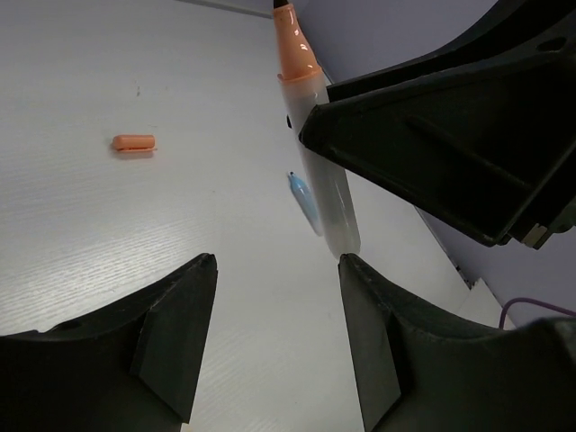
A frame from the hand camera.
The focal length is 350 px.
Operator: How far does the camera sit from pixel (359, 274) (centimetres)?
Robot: About 11.3 cm.
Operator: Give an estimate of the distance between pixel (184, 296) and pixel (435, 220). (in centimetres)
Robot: About 74.6 cm.
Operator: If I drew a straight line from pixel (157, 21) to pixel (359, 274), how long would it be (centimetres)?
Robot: About 57.0 cm.
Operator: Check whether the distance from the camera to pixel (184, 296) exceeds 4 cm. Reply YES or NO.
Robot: YES.
